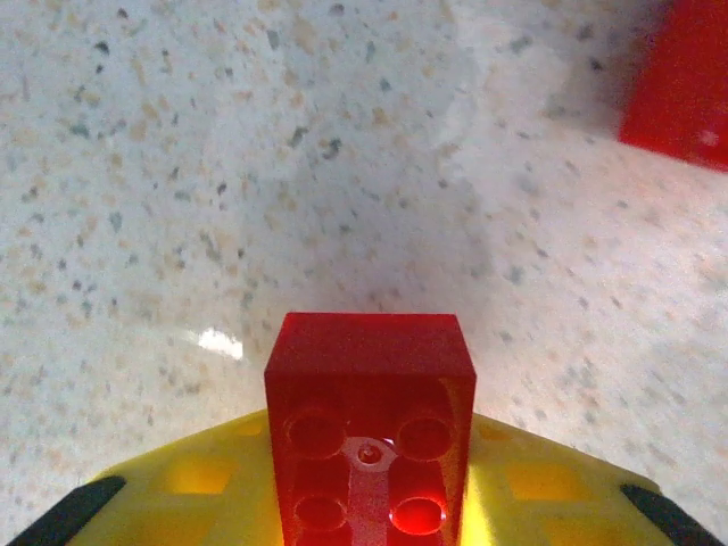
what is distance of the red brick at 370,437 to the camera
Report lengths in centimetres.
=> 7 cm.
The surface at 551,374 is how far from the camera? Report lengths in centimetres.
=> 10 cm.
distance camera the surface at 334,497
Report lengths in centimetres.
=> 7 cm.
